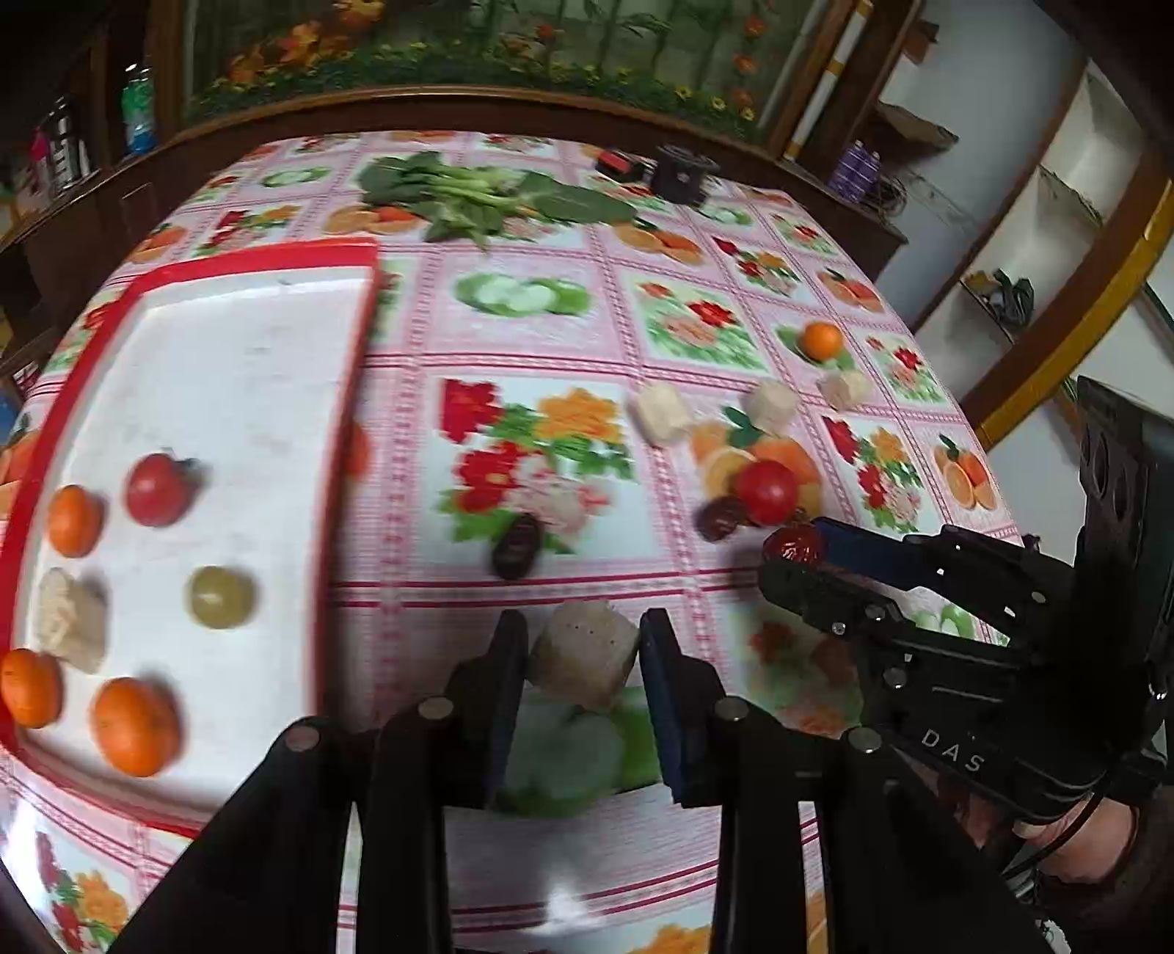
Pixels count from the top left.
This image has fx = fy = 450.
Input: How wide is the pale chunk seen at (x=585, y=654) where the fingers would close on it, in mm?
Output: 24 millimeters
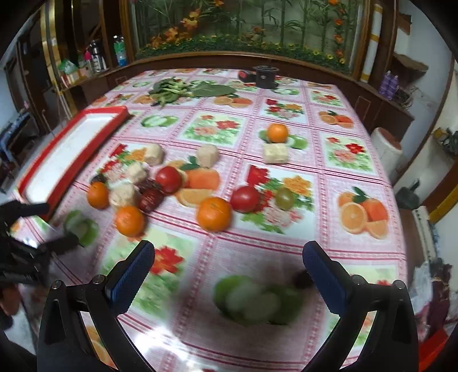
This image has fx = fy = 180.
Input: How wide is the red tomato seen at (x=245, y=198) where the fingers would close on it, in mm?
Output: 29 millimeters
